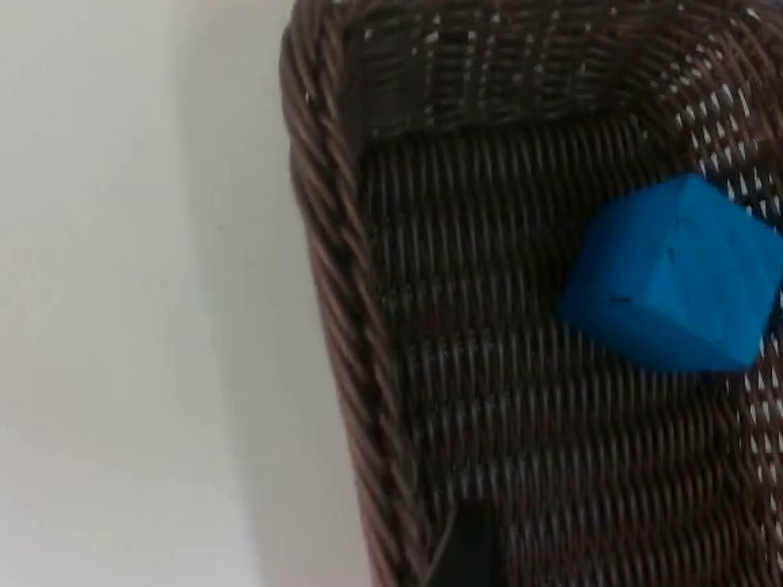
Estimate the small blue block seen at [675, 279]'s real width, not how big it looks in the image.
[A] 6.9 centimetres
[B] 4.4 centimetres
[A]

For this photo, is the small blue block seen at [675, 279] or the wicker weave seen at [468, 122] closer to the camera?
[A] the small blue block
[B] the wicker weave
[A]

